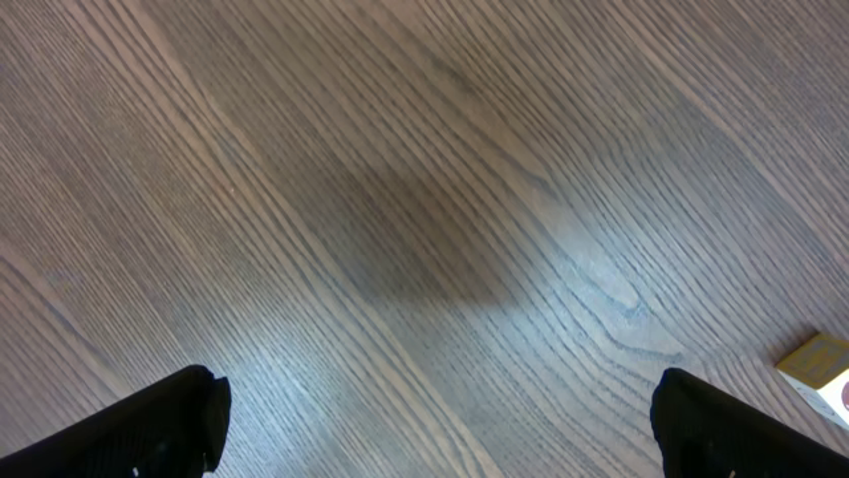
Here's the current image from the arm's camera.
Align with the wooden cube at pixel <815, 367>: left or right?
right
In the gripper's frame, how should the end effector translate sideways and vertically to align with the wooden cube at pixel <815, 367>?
Right by 192 millimetres; down by 77 millimetres.
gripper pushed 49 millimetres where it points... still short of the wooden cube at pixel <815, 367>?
Yes.
